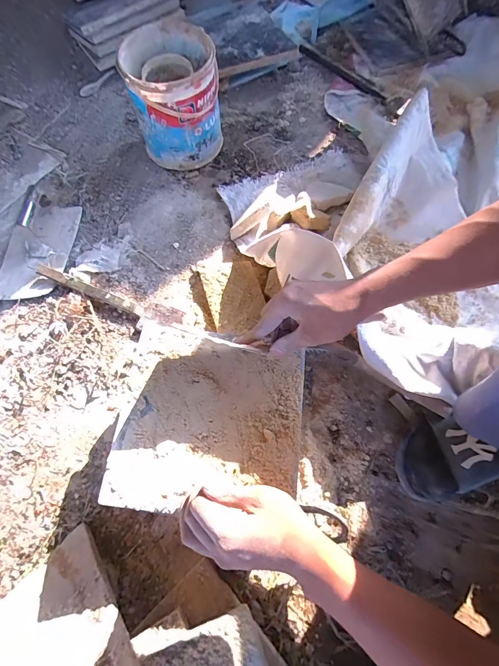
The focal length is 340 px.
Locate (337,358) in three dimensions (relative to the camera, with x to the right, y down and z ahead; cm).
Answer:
(13.9, 4.0, 54.0)

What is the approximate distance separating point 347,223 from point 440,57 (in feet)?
2.193

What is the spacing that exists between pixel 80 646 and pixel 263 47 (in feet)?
3.763

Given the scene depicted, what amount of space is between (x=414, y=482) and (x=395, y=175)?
1.732 feet

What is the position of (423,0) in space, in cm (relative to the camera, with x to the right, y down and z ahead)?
(37.1, -70.9, 72.7)

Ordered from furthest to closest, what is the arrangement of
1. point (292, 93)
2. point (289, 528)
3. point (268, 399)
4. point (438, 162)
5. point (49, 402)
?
point (292, 93), point (438, 162), point (49, 402), point (268, 399), point (289, 528)

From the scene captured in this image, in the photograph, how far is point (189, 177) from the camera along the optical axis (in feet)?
2.486

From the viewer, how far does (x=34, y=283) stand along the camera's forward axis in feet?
2.170

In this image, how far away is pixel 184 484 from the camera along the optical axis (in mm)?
397

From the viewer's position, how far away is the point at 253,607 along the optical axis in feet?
1.498

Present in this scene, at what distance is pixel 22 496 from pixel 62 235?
48.8cm

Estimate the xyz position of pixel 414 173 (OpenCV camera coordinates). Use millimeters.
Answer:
(318, -306, 655)

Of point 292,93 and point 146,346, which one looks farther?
point 292,93

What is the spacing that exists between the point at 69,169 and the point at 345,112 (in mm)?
662

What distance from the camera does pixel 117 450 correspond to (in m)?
0.413

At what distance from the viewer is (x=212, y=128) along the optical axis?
70.7 centimetres

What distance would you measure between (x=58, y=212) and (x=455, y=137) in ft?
2.914

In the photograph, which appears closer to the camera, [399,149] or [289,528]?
[289,528]

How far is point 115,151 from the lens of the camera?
0.791 metres

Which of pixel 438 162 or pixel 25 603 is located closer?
pixel 25 603

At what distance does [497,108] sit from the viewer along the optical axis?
0.774 meters

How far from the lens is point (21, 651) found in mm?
412

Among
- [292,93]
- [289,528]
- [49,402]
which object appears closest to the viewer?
[289,528]
